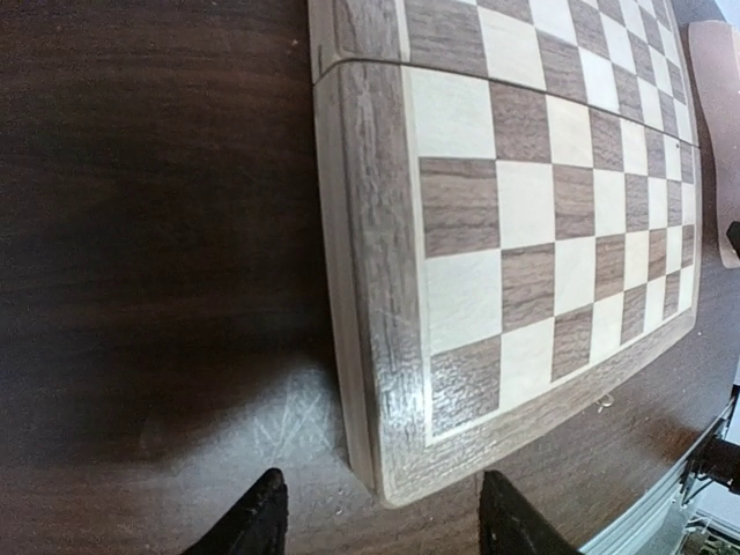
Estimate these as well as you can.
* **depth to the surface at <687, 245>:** 8.5 inches
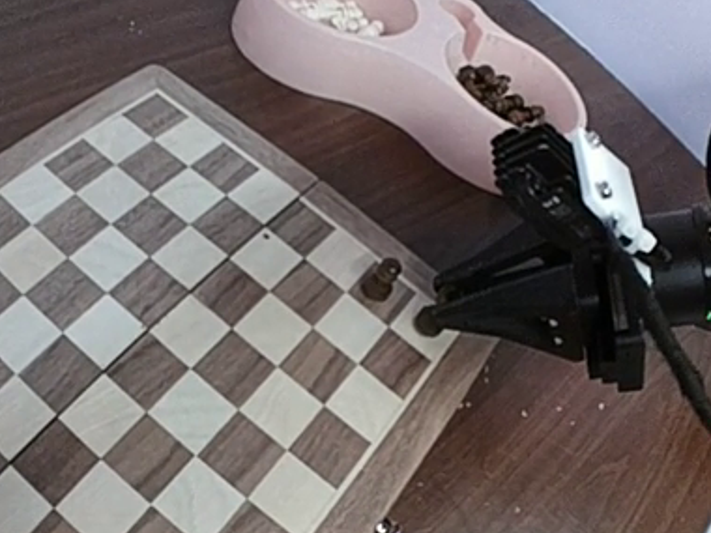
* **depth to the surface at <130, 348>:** 11.1 inches
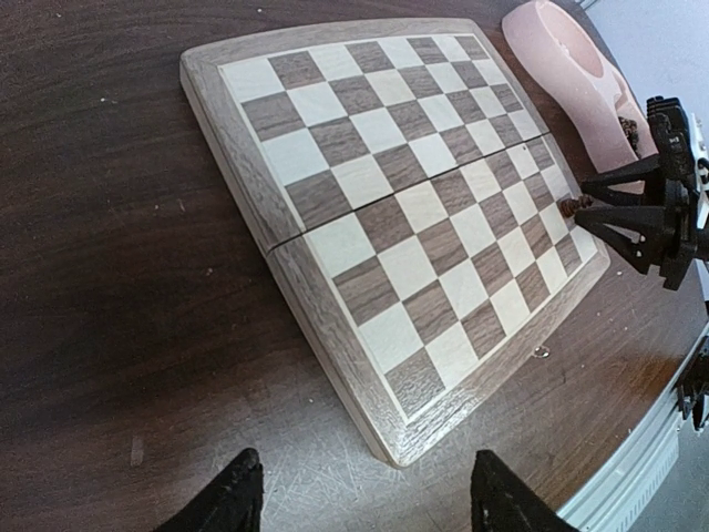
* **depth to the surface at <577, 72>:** 13.5 inches
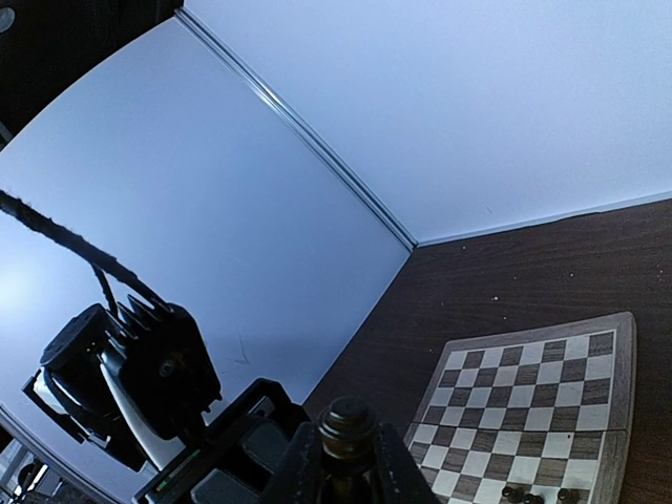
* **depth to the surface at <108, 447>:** 7.4 inches
